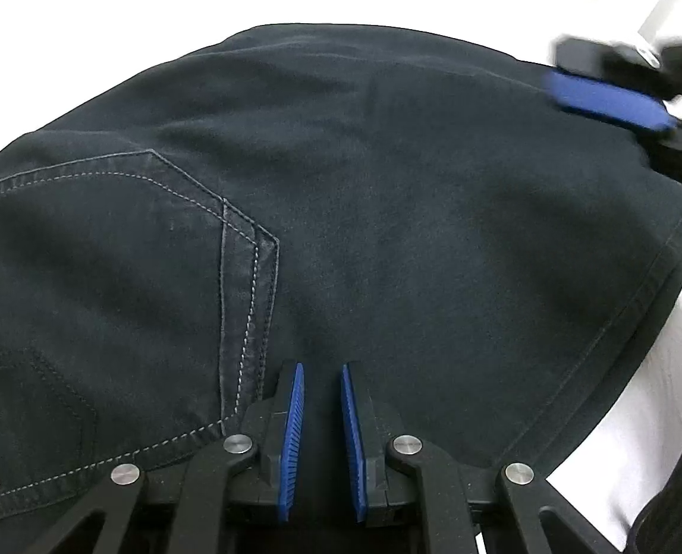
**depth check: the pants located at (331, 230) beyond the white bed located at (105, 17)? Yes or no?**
no

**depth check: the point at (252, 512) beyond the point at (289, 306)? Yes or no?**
no

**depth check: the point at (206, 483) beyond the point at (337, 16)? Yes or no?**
no

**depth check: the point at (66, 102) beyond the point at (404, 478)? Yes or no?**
yes

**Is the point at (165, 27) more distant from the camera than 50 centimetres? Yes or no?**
no

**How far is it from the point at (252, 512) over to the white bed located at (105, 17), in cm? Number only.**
47.3

